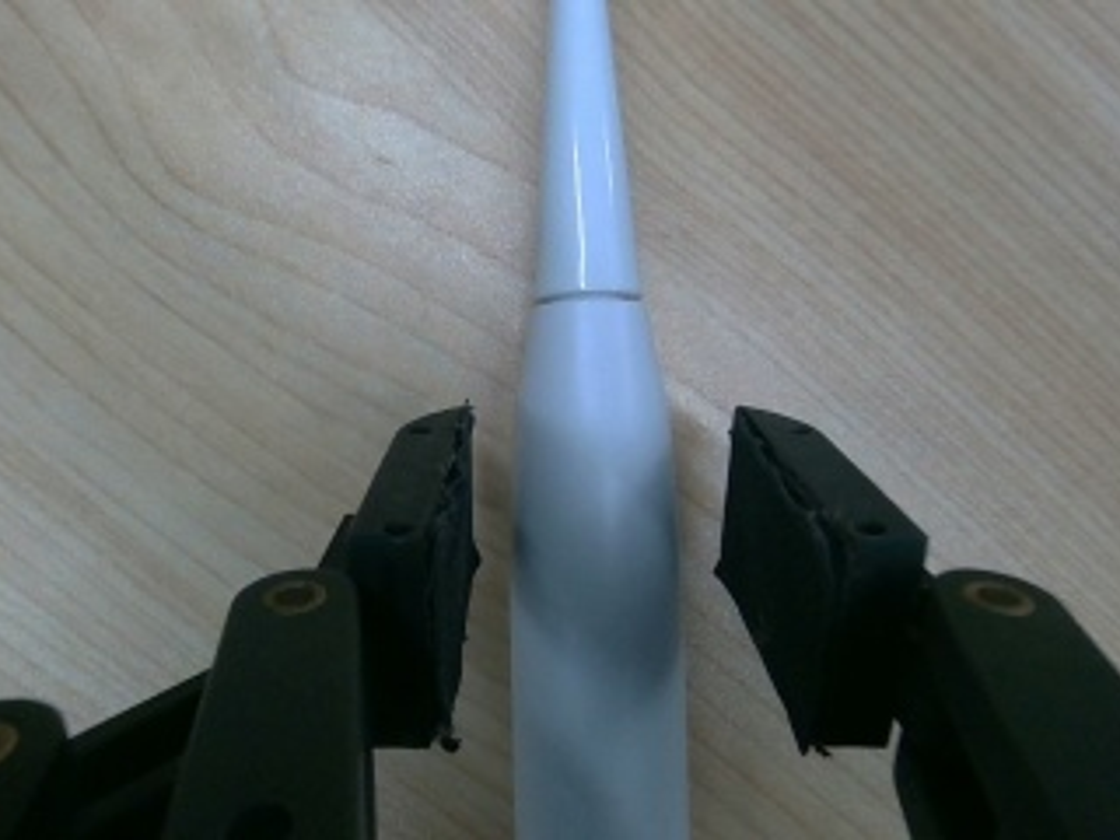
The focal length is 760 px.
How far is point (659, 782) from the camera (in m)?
0.088
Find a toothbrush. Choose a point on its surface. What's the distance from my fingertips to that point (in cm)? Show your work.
Where the fingertips would meet: pixel (598, 464), depth ≈ 11.2 cm
Toothbrush: pixel (596, 656), depth ≈ 8.8 cm
Ahead = object depth − fingertip depth = 8.8 − 11.2 = -2.4 cm
Right of the fingertips ≈ -0.2 cm
Down from the fingertips ≈ 2.1 cm
Straight-line distance = √(ahead² + right² + down²) = √((-2.4)² + (-0.2)² + 2.1²) = 3.2 cm
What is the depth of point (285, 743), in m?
0.052
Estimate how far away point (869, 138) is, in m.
0.124
